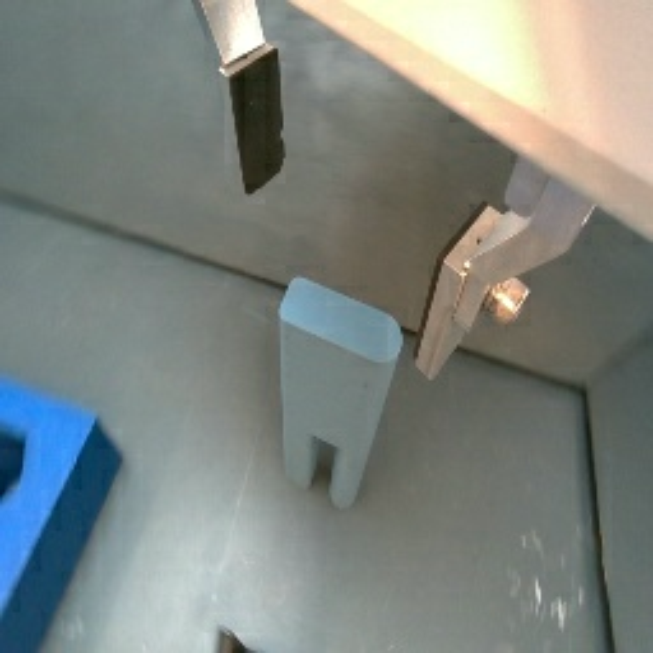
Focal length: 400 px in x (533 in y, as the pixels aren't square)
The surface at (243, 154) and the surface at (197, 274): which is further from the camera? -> That would be the surface at (197, 274).
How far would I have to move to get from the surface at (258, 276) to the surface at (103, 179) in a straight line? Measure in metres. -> Around 0.167 meters.
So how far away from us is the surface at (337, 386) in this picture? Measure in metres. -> That's 0.184 meters.
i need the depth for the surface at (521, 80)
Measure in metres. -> Approximately 0.067 meters.
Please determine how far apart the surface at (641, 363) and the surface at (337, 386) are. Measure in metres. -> Roughly 0.271 meters in a straight line.
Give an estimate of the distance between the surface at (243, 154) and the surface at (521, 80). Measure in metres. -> About 0.084 meters, straight-line.
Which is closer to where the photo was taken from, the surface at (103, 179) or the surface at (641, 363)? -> The surface at (641, 363) is nearer.
